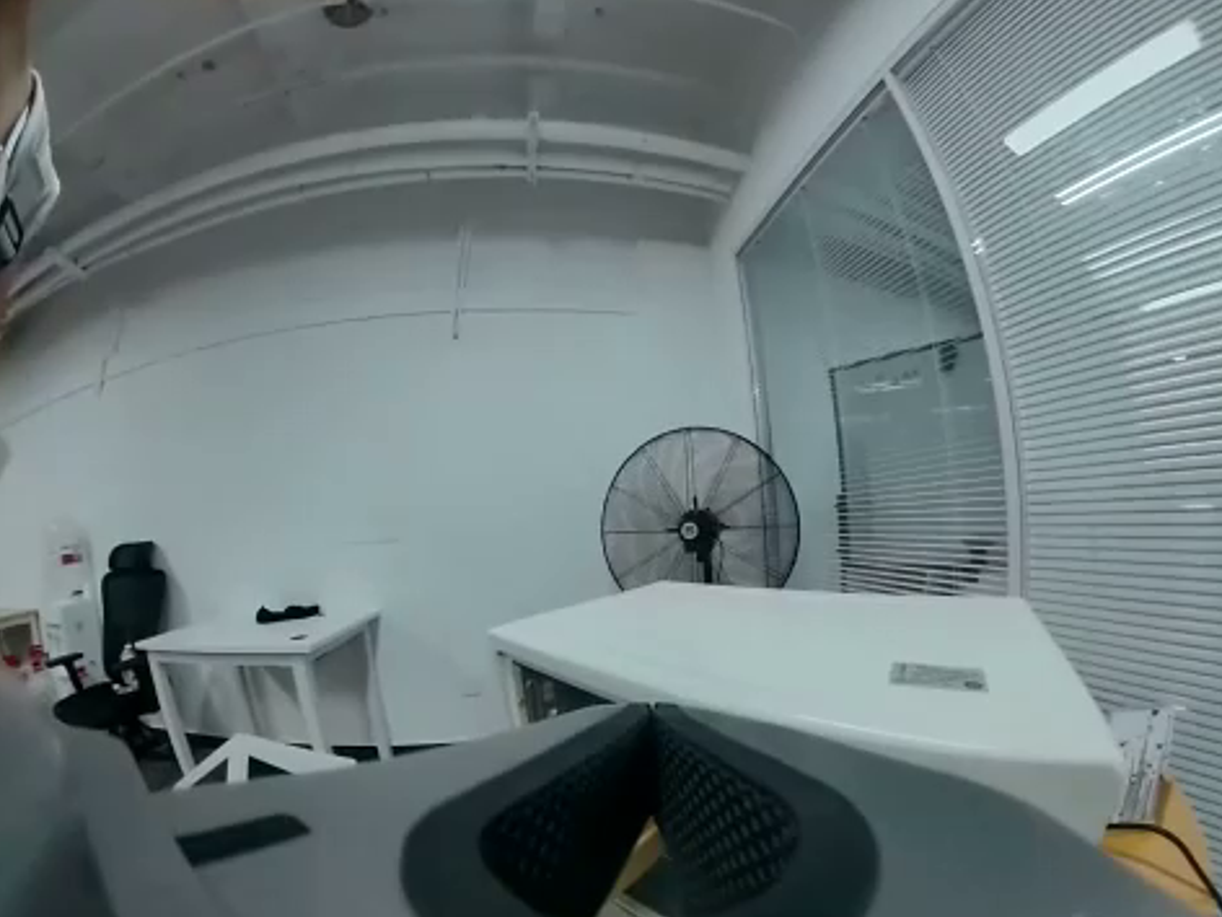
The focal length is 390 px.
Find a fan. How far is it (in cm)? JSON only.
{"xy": [700, 506], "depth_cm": 151.9}
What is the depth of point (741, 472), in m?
1.495
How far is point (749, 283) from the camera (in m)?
1.670
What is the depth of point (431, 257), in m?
1.581
